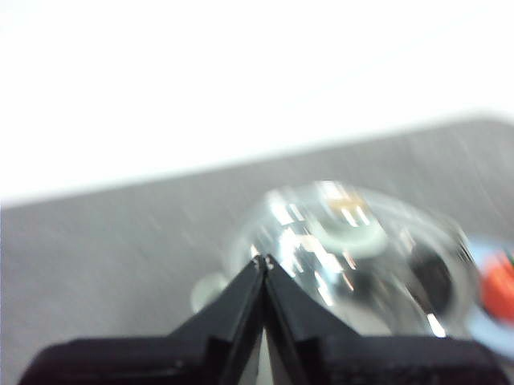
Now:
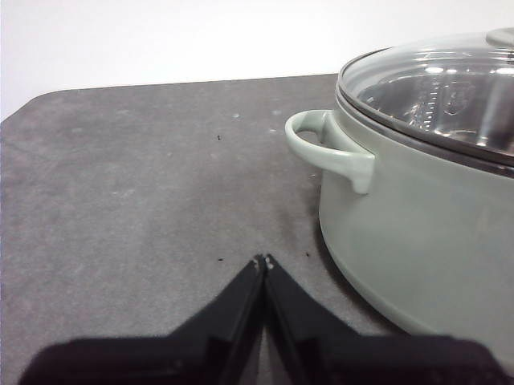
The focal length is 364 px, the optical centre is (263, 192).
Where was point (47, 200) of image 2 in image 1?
out of view
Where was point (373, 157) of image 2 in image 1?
hidden
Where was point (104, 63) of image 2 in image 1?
[17, 175]
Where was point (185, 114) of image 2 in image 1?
[104, 222]
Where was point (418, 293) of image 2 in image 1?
out of view
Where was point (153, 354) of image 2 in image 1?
on the gripper
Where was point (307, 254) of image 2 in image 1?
hidden
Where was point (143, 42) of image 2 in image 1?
[55, 153]
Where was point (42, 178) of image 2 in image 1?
out of view
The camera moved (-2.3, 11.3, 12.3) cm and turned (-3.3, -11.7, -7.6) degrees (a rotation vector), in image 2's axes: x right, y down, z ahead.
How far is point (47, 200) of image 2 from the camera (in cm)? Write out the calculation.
Match in image 1: out of view, so can't triangulate
Estimated depth ≈ 38.7 cm
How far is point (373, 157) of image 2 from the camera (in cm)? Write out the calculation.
Match in image 1: hidden, so can't triangulate
Estimated depth ≈ 19.2 cm
